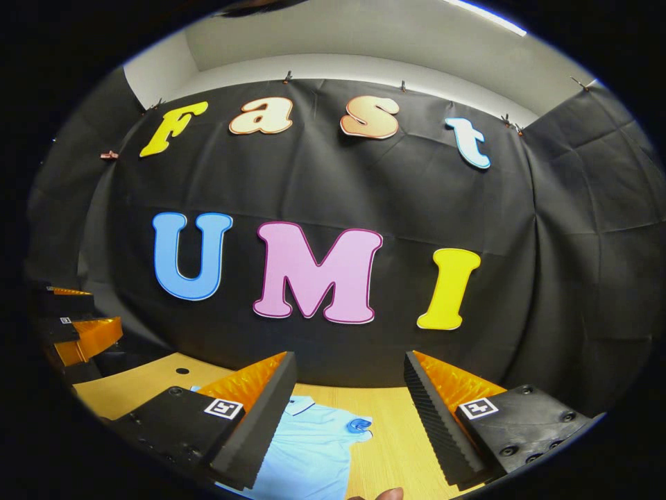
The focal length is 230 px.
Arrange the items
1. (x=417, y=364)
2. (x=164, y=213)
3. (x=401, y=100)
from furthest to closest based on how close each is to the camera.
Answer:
1. (x=401, y=100)
2. (x=164, y=213)
3. (x=417, y=364)

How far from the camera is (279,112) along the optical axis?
731mm

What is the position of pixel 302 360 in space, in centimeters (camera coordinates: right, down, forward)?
(-10.7, 41.2, 65.1)

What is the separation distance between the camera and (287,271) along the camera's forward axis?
25.46 inches

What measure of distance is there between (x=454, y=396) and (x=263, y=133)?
0.918m

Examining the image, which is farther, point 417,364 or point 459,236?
point 459,236

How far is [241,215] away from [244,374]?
2.173ft

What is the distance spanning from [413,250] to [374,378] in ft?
1.692

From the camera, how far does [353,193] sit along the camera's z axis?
67.2 centimetres

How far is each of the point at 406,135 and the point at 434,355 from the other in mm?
904

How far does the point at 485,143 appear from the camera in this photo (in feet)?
2.289

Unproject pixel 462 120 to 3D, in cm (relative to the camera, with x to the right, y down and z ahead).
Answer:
(56.8, -67.8, 71.5)

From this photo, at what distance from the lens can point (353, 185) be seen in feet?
2.220

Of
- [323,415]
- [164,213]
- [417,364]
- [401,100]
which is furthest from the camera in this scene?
[401,100]

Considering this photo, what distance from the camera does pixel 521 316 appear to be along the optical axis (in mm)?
593

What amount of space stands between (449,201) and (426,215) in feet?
0.380

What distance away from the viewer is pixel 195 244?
648 millimetres

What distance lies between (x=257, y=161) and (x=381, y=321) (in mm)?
735

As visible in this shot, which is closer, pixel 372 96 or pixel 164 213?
pixel 164 213

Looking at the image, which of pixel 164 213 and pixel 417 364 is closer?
pixel 417 364

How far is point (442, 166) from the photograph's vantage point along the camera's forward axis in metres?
0.674

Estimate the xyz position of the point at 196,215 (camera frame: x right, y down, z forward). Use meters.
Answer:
(-0.468, -0.135, 0.650)

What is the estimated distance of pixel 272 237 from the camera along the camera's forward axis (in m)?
0.660
